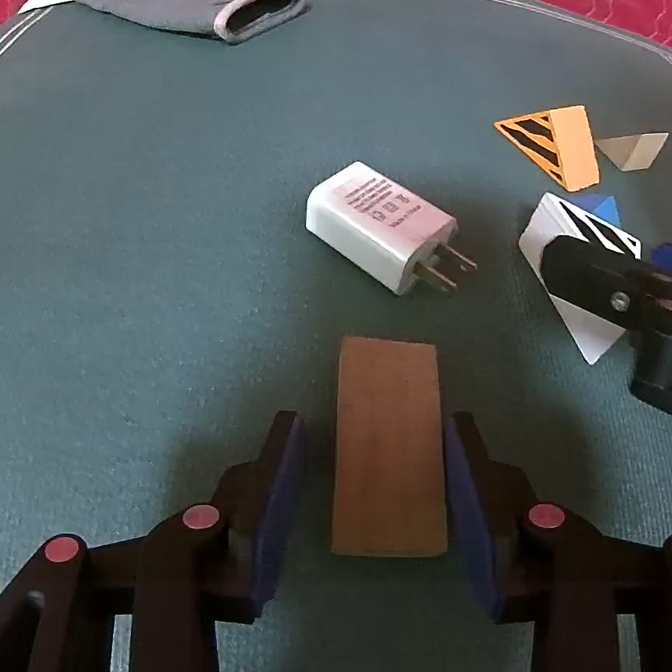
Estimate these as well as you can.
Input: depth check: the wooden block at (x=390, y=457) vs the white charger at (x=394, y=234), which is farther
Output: Farther: the white charger
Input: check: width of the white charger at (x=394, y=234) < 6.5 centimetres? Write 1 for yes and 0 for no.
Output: 1
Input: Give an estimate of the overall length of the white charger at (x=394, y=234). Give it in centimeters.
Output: That's around 5.6 centimetres.
